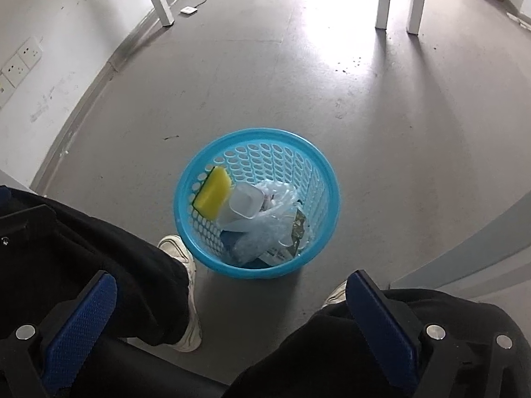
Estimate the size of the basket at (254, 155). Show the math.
Real size ~ 26.8 cm
Edge pixels: (174, 203), (339, 203)
Size in pixels = 339 - 174 = 165 px
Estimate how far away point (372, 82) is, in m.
0.82
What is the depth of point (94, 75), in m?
1.03
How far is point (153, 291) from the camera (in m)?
0.42
